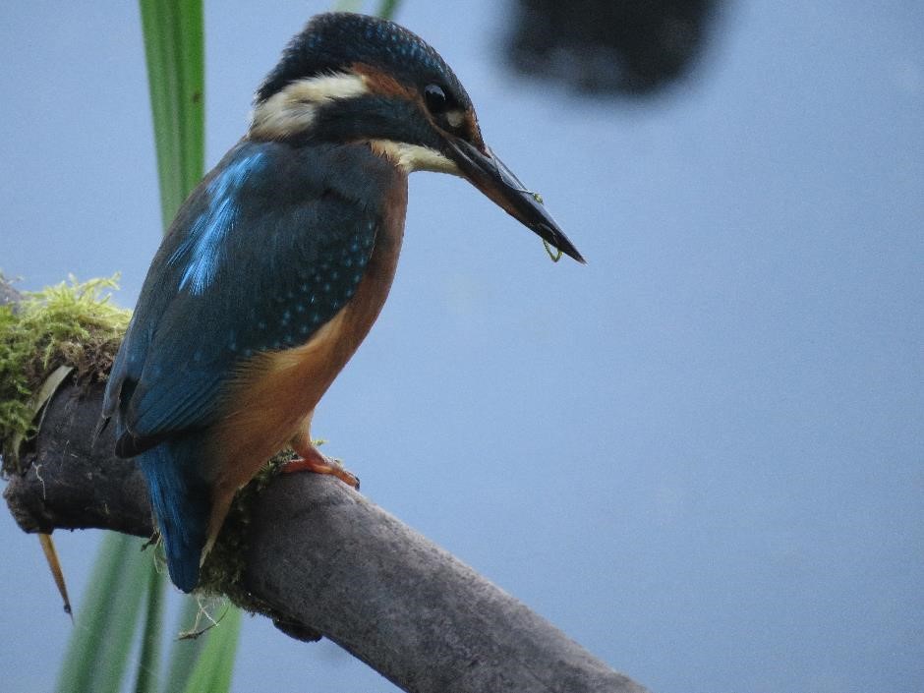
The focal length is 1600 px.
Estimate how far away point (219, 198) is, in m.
0.355
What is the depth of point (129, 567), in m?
0.383
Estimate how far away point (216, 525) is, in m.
0.348
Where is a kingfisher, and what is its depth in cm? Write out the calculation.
Position in the image: (287, 268)
Edges: (169, 571), (421, 40)
Span in pixels = sqrt((421 - 169)**2 + (571 - 40)**2) = 588 px
True span ~ 12.8 cm
Distance from the camera = focal length * true span / span in pixels = 1600 * 12.8 / 588 = 34.8 cm
